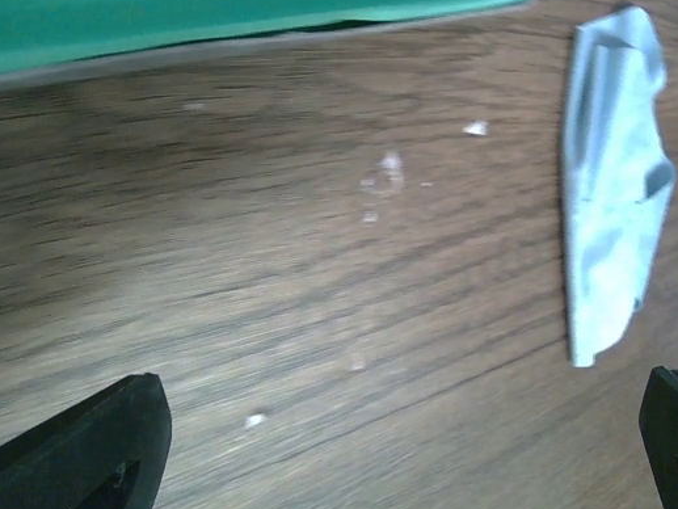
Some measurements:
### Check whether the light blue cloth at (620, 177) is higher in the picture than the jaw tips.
yes

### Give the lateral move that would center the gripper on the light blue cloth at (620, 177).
right 0.094 metres

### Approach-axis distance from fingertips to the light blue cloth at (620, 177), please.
0.137 metres

